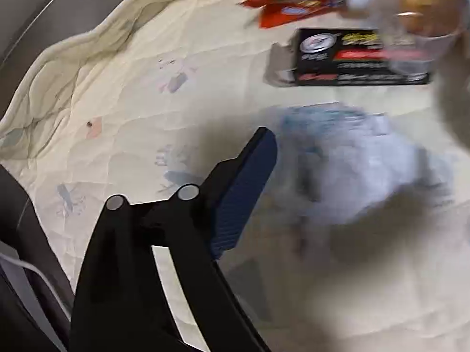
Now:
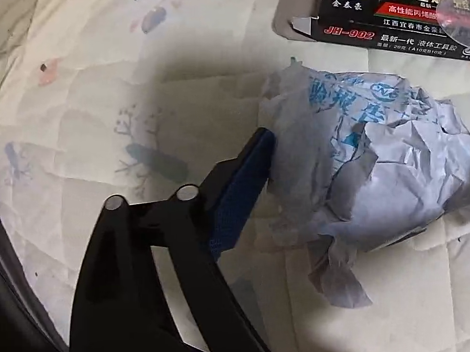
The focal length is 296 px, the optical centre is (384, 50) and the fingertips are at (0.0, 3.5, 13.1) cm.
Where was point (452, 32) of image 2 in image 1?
[393, 66]
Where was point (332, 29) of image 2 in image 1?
[305, 76]
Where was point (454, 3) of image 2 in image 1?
[394, 42]
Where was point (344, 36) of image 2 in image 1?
[314, 80]
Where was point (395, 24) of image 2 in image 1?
[350, 66]
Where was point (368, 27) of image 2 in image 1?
[331, 71]
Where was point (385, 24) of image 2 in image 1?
[343, 66]
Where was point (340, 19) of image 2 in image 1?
[310, 67]
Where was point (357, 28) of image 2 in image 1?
[323, 73]
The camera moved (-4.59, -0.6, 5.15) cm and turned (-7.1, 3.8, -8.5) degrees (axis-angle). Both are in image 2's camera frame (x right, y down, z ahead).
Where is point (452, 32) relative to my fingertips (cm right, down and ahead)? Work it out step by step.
Match in image 1: (393, 66)
Lens distortion: small
Without the rotation = (393, 66) rotated by (7.1, -3.8, 8.5) degrees = (374, 29)
Disparity in x = 374 − 452 = -78 px
Pixels from centre = 374 − 384 = -10 px
Depth = (focal length × move right − pixels from centre × move ahead) / disparity = (296 × (-4.59) − (-10) × 5.15) / (-78) = (-1358.64 − (-51.5)) / (-78) = -1307.14 / (-78) = 16.8 cm
Right of the camera = (x − centre x) × depth / focal length = (452 − 384) × 16.8 / 296 = 3.9 cm
Down from the camera = (y − centre y) × depth / focal length = (32 − 50) × 16.8 / 296 = -1.0 cm
Offset = (right, down, depth) − fingertips = (3.9, -1.0, 16.8) − (0.0, 3.5, 13.1) = (3.9, -4.5, 3.7) cm
Between the fingers? no
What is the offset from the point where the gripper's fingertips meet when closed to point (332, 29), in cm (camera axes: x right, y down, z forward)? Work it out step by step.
Match in image 1: (305, 76)
Lens distortion: small
Without the rotation = (305, 76) rotated by (7.1, -3.8, 8.5) degrees = (283, 26)
Disparity in x = 283 − 332 = -49 px
Pixels from centre = 283 − 384 = -101 px
Depth = (focal length × move right − pixels from centre × move ahead) / disparity = (296 × (-4.59) − (-101) × 5.15) / (-49) = (-1358.64 − (-520.15)) / (-49) = -838.49 / (-49) = 17.1 cm
Right of the camera = (x − centre x) × depth / focal length = (332 − 384) × 17.1 / 296 = -3.0 cm
Down from the camera = (y − centre y) × depth / focal length = (29 − 50) × 17.1 / 296 = -1.2 cm
Offset = (right, down, depth) − fingertips = (-3.0, -1.2, 17.1) − (0.0, 3.5, 13.1) = (-3.0, -4.7, 4.0) cm
Between the fingers? no
